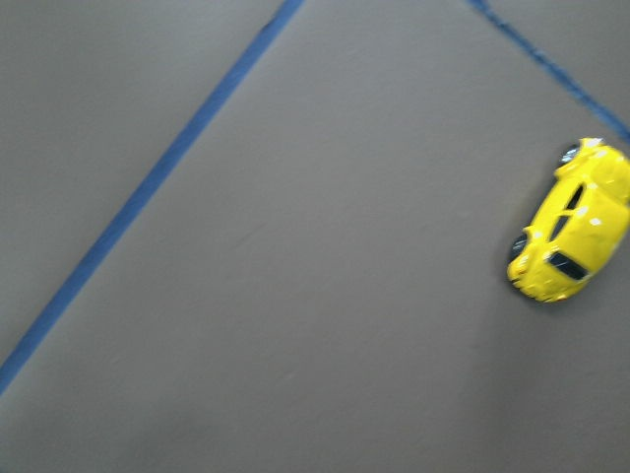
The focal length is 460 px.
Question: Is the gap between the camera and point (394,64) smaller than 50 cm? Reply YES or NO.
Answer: YES

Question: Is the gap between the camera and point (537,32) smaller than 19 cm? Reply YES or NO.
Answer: NO

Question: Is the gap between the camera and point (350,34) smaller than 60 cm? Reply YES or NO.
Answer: YES

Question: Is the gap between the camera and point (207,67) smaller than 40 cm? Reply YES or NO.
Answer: YES

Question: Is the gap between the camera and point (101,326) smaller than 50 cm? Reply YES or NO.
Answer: YES

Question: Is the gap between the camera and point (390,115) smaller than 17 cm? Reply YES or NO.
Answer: NO

